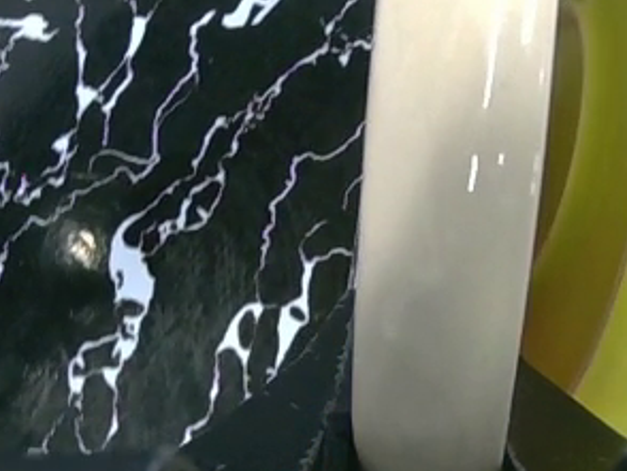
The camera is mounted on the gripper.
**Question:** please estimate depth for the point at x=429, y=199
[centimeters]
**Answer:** 7.7 cm.

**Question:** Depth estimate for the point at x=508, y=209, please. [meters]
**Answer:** 0.076 m.

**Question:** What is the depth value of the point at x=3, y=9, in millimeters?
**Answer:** 333 mm.

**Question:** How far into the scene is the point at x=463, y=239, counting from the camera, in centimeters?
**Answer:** 7.7 cm.

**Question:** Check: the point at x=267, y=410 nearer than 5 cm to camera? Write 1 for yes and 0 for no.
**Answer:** 0

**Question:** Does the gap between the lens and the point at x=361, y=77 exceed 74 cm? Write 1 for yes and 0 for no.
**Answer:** 0

